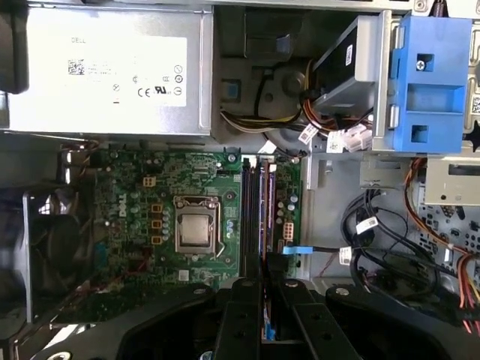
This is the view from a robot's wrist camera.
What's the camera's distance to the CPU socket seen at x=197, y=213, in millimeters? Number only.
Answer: 335
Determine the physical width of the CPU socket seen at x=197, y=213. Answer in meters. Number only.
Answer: 0.050
